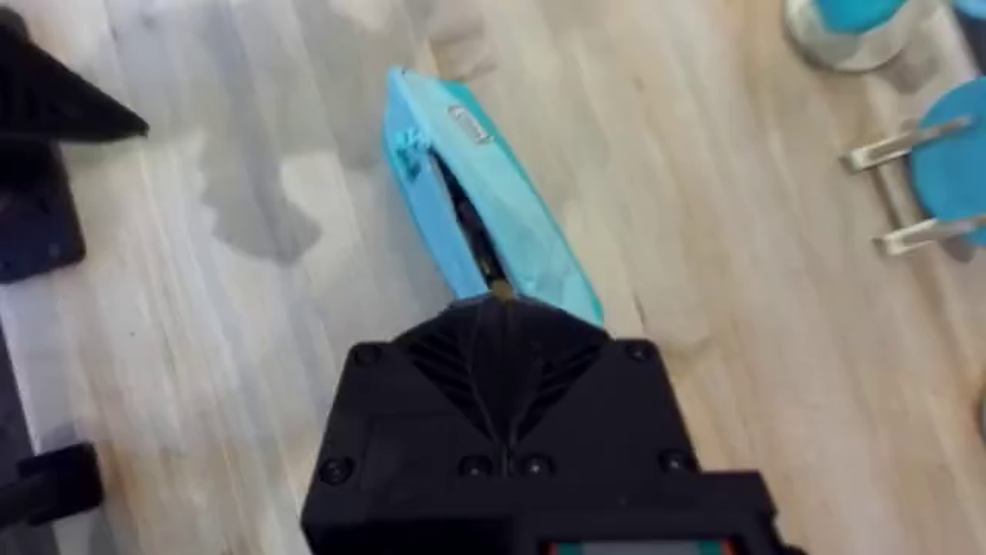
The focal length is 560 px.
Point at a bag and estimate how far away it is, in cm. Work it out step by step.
Position in the image: (509, 216)
Edge pixels: (423, 240), (529, 179)
Size in pixels = sqrt((529 - 423)**2 + (240 - 179)**2) = 122 px
Physical size ~ 8.3 cm
Distance = focal length * physical size / size in pixels = 560 * 8.3 / 122 = 38.1 cm
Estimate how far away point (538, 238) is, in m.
0.36
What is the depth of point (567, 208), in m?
0.42
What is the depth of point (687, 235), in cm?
42.6
